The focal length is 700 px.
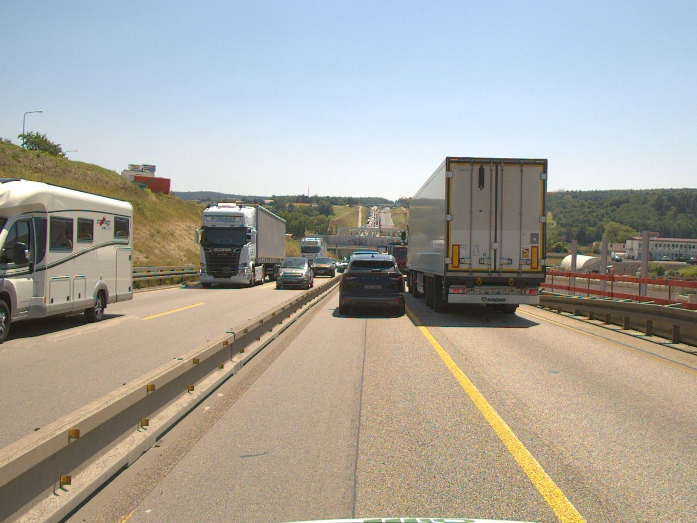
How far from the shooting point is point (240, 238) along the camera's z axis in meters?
35.8

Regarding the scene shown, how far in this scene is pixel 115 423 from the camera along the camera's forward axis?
503 cm

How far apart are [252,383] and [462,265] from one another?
9.76m

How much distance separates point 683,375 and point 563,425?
397cm

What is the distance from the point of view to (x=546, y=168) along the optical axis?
1743 cm

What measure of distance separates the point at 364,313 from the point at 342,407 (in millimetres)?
12193

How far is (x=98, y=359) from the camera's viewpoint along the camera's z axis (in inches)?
403

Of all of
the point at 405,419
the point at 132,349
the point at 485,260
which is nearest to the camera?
the point at 405,419

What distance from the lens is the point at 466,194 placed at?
17.4 m

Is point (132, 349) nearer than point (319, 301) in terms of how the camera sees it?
Yes

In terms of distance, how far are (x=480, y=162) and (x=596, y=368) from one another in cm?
844

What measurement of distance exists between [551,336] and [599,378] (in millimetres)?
5235

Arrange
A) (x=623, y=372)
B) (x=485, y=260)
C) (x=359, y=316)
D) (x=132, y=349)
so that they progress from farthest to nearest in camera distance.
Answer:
(x=359, y=316), (x=485, y=260), (x=132, y=349), (x=623, y=372)

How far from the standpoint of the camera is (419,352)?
37.4ft

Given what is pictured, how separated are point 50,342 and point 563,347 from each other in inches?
348

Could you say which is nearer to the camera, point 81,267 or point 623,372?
point 623,372

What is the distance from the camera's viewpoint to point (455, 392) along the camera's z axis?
8.01 meters

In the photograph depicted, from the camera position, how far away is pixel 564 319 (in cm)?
1801

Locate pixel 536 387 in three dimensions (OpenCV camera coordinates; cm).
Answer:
(230, 147, 852)

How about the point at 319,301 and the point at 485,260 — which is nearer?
the point at 485,260

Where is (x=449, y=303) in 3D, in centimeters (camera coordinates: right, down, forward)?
(288, 113, 1992)

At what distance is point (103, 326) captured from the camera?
14858 mm

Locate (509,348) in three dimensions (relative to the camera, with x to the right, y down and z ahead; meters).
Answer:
(2.79, 1.45, 12.10)
